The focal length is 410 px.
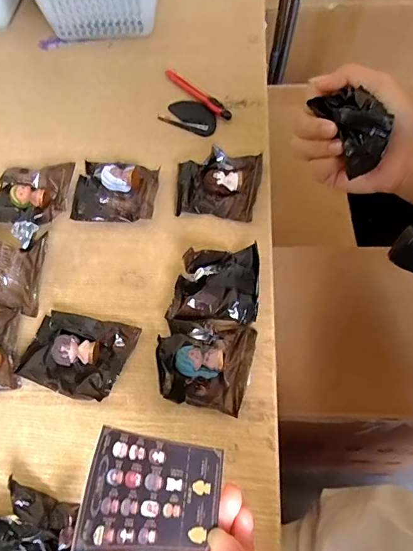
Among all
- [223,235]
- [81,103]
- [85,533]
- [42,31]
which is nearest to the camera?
[85,533]

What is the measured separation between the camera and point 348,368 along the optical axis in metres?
0.509

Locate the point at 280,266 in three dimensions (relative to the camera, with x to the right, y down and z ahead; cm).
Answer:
(9.0, -0.9, 52.1)

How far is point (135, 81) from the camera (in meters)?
0.578

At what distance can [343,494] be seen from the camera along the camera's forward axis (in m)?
0.447

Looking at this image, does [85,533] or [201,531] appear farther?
[201,531]

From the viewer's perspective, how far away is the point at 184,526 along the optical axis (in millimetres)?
164

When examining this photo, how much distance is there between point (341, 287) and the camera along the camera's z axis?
512 millimetres

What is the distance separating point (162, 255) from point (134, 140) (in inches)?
7.02

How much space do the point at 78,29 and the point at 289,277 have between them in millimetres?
453

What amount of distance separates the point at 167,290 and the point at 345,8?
3.266 ft

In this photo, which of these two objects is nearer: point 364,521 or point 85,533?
point 85,533

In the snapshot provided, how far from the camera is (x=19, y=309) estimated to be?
0.382 m

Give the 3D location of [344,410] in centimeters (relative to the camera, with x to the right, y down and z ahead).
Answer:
(16.7, 16.5, 49.4)

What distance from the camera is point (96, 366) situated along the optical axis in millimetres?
349

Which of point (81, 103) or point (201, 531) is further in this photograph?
point (81, 103)

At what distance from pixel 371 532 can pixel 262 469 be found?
0.181m

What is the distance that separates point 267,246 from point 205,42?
36.7cm

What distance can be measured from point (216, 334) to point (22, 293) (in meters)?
0.193

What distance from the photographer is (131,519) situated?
150 millimetres

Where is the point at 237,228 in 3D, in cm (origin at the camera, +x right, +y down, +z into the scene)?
(3.1, -4.6, 43.6)

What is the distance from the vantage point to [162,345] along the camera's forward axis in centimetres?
35.5

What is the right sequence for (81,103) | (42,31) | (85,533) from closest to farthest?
(85,533), (81,103), (42,31)
